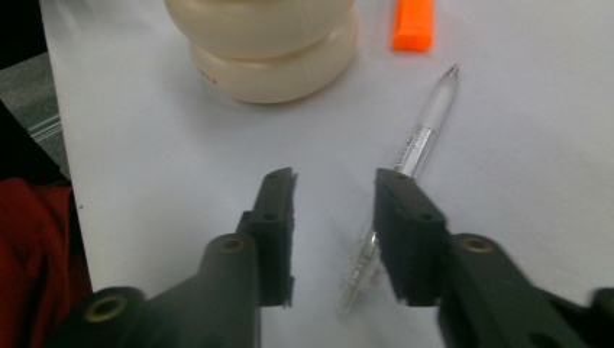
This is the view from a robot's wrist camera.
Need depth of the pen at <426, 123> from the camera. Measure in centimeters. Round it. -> 17 centimeters
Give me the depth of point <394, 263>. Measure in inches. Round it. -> 3 inches
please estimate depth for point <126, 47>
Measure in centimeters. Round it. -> 23 centimeters
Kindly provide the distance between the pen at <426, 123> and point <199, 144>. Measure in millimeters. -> 127 millimeters
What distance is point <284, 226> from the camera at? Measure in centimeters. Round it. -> 7 centimeters
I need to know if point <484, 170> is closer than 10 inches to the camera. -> yes
